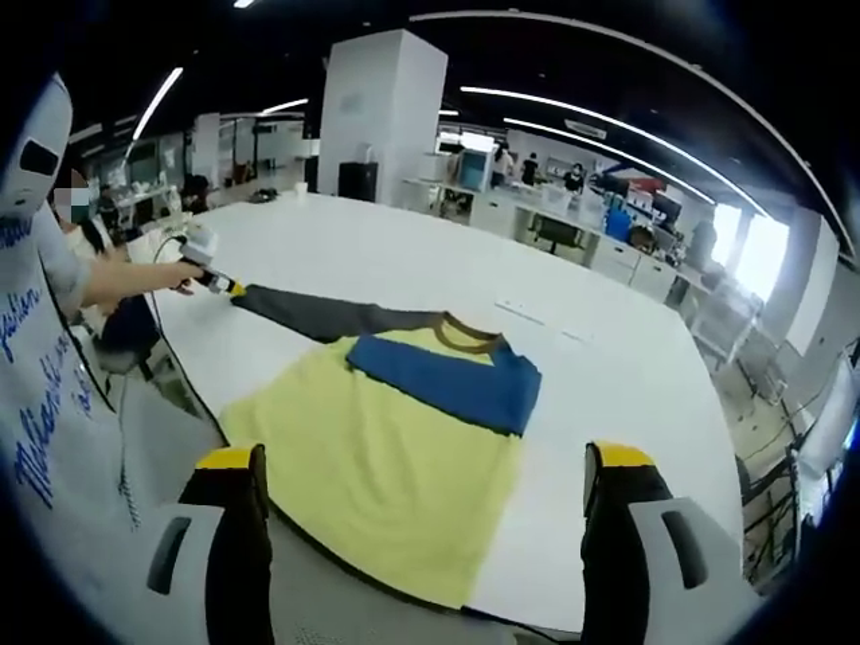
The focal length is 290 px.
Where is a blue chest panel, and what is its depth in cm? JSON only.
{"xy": [450, 379], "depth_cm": 43.8}
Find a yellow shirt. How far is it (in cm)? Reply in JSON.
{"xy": [390, 470], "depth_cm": 30.0}
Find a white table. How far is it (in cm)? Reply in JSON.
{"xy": [606, 390], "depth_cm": 45.9}
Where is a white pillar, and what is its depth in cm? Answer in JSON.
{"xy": [383, 114], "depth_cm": 233.5}
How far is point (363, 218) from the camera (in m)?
1.151
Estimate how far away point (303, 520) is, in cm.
23.0
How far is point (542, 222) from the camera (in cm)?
300.6
